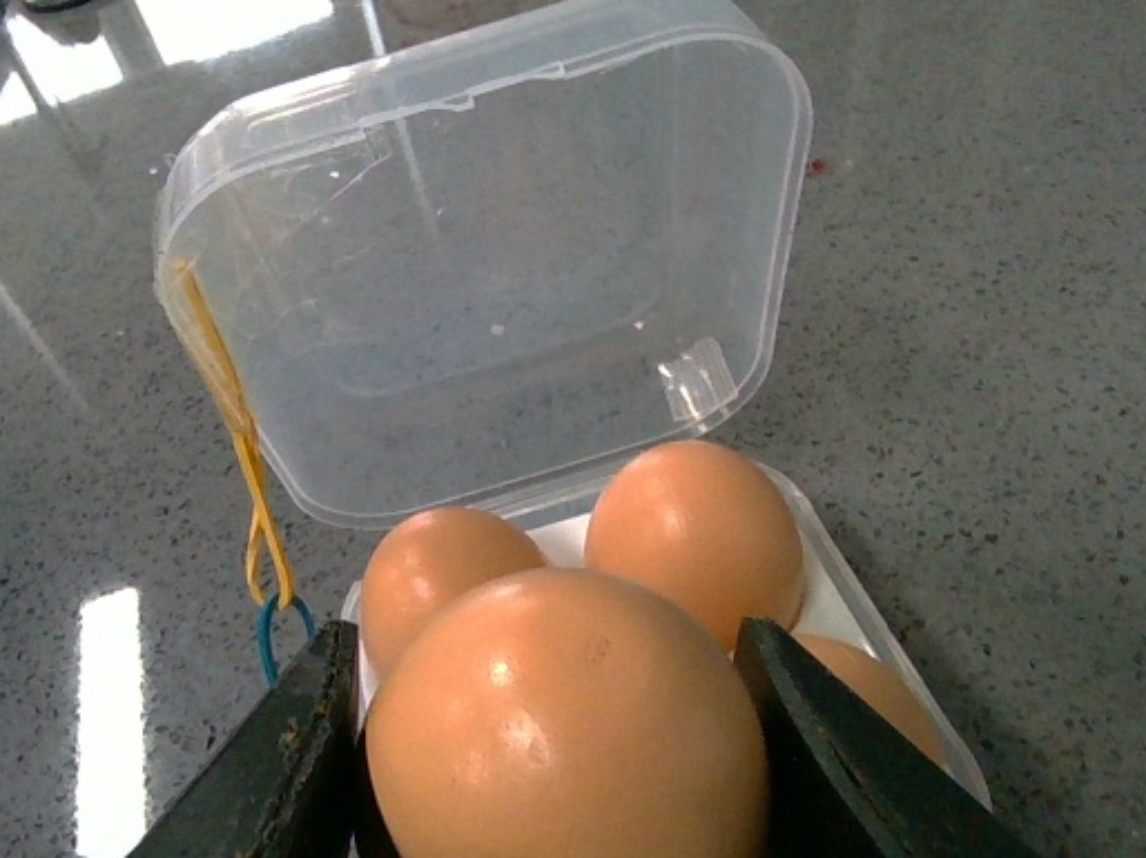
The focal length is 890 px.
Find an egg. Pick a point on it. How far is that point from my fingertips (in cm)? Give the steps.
Where the fingertips would meet: at (526, 652), depth ~ 10.0 cm
Egg: at (567, 754), depth ~ 7.4 cm
Ahead = object depth - fingertip depth = 7.4 - 10.0 = -2.6 cm
Right of the fingertips ~ 0.1 cm
Down from the fingertips ~ 0.3 cm
Total distance = sqrt(ahead**2 + right**2 + down**2) = sqrt((-2.6)**2 + 0.1**2 + 0.3**2) = 2.6 cm
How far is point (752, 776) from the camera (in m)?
0.080
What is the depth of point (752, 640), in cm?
9.2
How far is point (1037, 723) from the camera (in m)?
0.174
